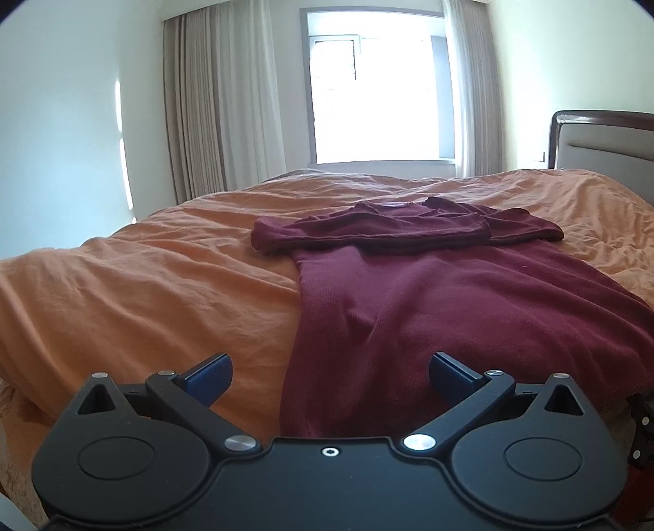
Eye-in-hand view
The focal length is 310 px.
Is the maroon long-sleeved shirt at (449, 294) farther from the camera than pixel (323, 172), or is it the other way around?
pixel (323, 172)

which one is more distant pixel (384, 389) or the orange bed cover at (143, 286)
the orange bed cover at (143, 286)

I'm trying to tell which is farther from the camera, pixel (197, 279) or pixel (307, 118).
pixel (307, 118)

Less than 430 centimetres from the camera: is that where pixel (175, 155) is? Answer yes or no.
yes

